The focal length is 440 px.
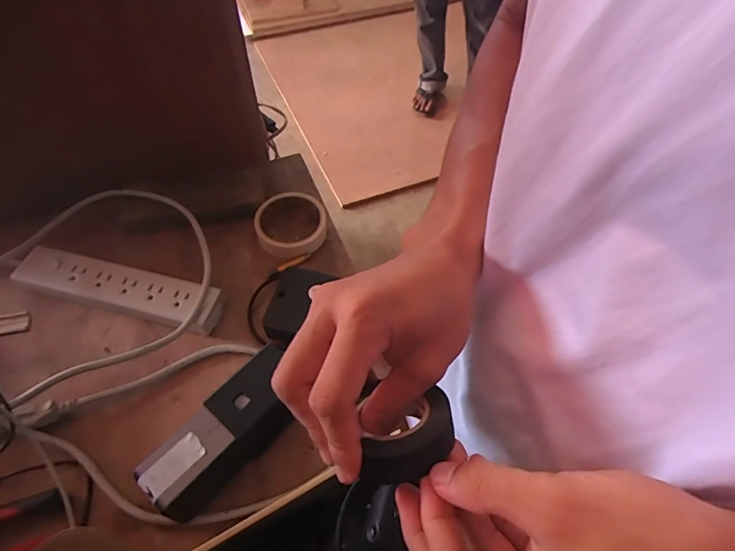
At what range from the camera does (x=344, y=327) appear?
8.55 inches

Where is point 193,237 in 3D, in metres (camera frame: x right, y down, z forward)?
(-0.222, -0.049, 0.564)

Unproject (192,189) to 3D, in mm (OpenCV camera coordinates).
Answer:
(-227, -111, 574)

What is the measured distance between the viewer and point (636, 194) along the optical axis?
18.6 cm

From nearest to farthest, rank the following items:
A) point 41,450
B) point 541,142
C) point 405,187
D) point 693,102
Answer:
point 693,102
point 541,142
point 41,450
point 405,187

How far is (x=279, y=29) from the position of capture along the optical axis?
2374mm

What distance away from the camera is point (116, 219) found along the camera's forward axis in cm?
55.2

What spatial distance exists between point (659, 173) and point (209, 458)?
0.368 metres

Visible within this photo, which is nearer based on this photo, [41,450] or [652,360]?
[652,360]

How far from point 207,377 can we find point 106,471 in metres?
0.120

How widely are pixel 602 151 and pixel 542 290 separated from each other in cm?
9.1

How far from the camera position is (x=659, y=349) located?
20.2 cm

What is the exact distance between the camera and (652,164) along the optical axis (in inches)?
6.76

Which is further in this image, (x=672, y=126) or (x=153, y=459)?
(x=153, y=459)

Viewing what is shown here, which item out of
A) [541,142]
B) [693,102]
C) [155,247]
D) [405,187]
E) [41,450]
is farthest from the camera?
[405,187]

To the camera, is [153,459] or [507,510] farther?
[153,459]

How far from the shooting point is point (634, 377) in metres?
0.215

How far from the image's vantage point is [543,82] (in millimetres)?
208

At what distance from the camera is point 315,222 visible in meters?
0.588

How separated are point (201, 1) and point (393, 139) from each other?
154.5 centimetres

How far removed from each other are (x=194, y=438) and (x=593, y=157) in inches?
14.38

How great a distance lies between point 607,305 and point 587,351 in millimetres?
27

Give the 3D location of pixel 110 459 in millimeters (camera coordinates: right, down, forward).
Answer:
(-246, 176, 422)
